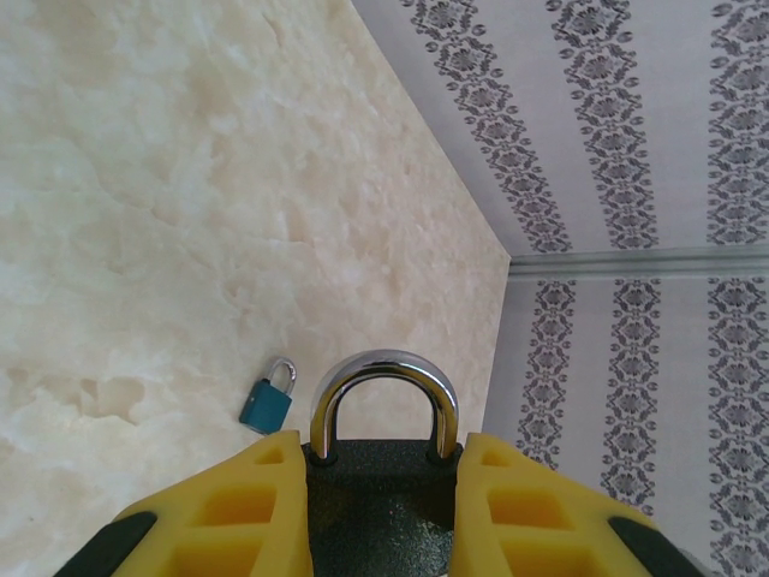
Q1. If someone dragged the small blue padlock at (266, 409) to the black padlock at (380, 495), would that drag bring the object closer to the camera or farther from it? Answer in JSON.
A1. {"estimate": "closer"}

Q2. Which way in the image, up or down, should the robot move the silver shackle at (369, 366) to put it at the black padlock at (380, 495)? Answer in JSON.
A2. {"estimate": "down"}

Q3. With respect to the silver shackle at (369, 366), what is the relative position of the small blue padlock at (266, 409) along the camera's left/right, up/down and forward/back axes? Report lengths in centimetres. Positive means right and down and forward. Answer in JSON.
A3. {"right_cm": -8.4, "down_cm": 7.8, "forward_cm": 28.5}

